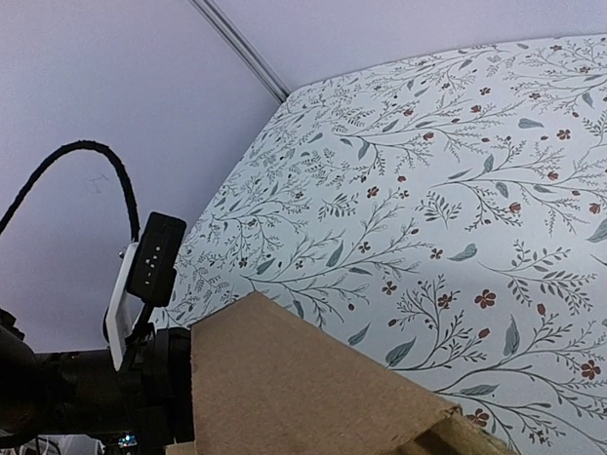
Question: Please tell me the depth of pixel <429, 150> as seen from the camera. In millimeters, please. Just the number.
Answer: 376

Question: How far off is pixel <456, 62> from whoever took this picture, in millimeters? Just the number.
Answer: 449

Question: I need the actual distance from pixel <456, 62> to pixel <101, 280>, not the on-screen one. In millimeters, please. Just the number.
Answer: 750

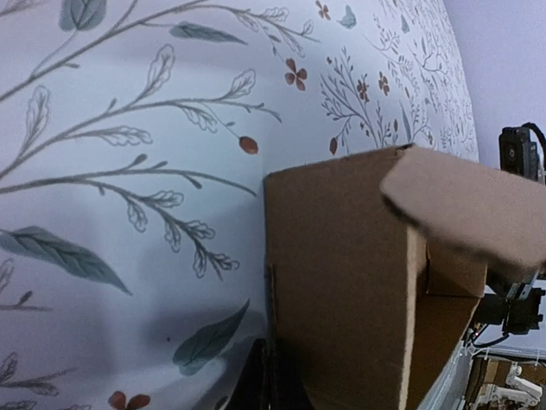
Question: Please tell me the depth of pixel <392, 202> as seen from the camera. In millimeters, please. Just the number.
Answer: 63

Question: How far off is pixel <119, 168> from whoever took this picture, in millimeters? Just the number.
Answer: 66

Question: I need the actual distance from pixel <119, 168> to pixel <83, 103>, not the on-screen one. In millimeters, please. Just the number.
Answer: 19

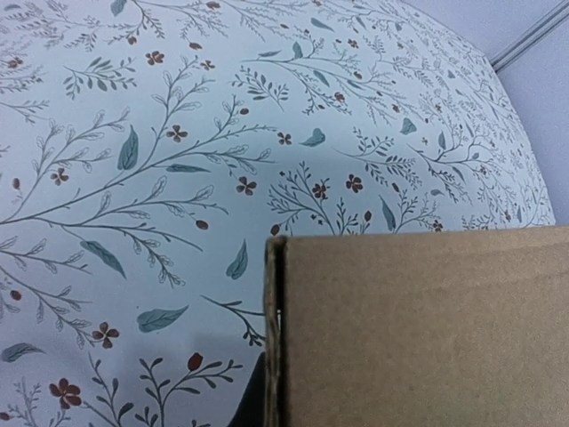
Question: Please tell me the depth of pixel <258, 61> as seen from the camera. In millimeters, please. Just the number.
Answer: 255

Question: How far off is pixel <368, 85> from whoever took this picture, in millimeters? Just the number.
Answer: 306

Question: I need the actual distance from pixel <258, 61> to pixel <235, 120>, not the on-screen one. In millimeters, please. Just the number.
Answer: 76

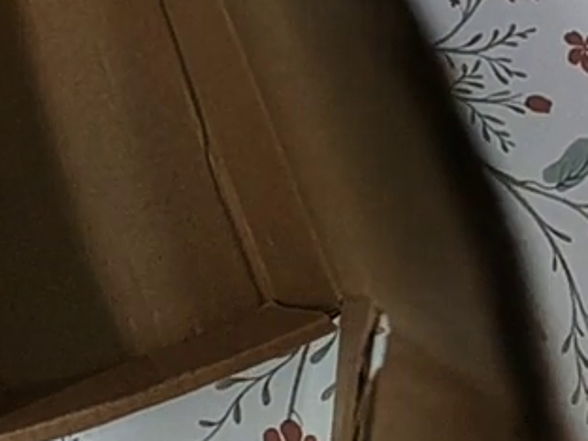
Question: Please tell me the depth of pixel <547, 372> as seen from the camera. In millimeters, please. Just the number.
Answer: 194

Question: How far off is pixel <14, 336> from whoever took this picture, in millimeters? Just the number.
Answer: 181

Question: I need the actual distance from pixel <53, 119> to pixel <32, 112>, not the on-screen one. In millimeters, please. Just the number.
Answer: 8

